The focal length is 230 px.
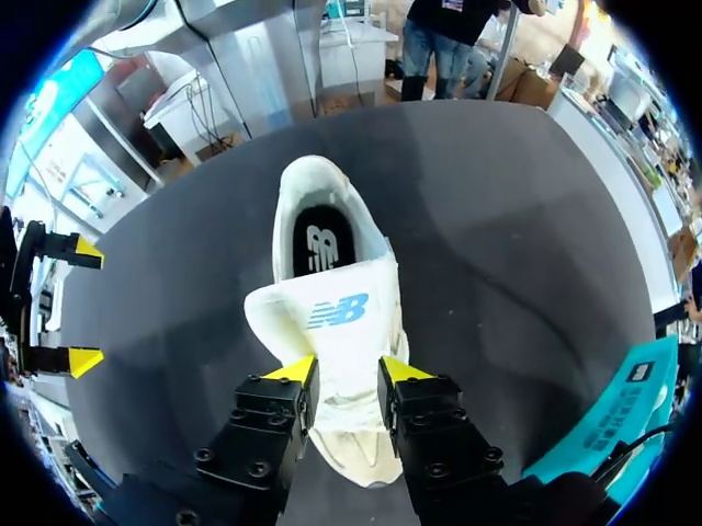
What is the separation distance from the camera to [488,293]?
23.5cm

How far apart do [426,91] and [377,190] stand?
1.896 m

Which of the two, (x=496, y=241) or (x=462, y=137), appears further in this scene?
(x=462, y=137)

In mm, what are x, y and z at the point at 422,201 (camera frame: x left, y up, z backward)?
(-95, 86, -281)

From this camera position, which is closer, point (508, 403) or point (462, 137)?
point (508, 403)

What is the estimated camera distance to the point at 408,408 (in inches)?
2.71

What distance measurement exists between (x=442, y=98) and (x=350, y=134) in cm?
107.4

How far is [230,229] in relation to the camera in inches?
11.30

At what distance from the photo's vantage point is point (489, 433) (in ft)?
0.585

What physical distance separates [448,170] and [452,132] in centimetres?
10.8

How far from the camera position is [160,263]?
28.0cm

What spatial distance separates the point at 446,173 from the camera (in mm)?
295

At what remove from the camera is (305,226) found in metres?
0.211

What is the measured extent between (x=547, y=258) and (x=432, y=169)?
0.708 ft

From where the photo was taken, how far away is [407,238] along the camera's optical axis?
26.4 centimetres

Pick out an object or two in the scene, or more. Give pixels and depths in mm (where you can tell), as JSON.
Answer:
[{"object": "black insole", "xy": [320, 244], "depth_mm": 221}, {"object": "white tongue", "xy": [341, 318]}]

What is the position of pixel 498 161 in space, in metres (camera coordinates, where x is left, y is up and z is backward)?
(-0.252, 0.180, -0.302)

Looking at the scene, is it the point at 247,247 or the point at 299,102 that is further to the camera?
the point at 299,102
